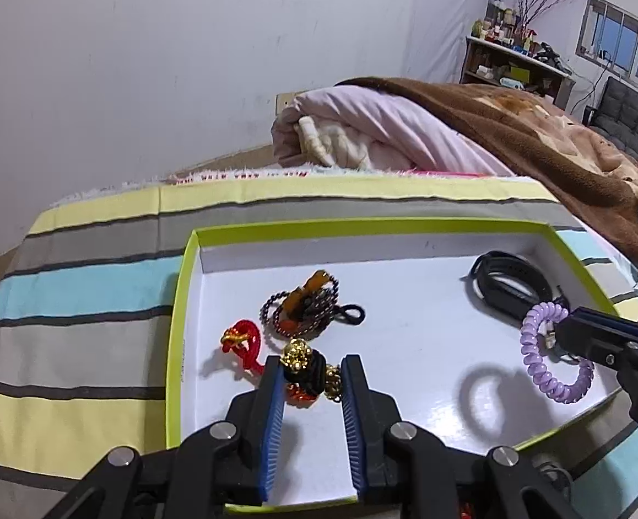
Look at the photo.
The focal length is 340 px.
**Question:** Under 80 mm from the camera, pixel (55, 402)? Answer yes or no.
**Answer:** No.

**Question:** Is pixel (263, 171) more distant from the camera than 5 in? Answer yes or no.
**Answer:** Yes.

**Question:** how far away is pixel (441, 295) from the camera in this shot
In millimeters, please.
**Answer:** 209 mm.

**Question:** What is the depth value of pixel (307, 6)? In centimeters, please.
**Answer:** 103.8 cm.

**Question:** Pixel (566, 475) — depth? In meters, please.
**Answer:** 0.115 m.

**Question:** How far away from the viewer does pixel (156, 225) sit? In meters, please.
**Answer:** 0.239 m.

